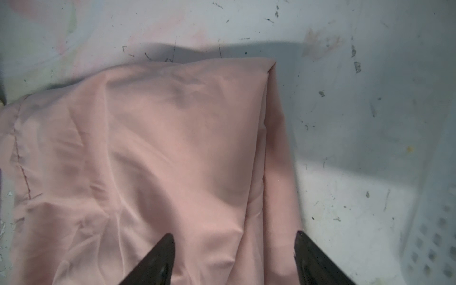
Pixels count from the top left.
the pink cloth at pixel (146,151) depth along approach from the jaw tips: 0.050 m.
gripper-frame vertical shift to the pink cloth at pixel (146,151): 0.028 m up.
left/right shift for the pink cloth at pixel (146,151): 0.065 m left.
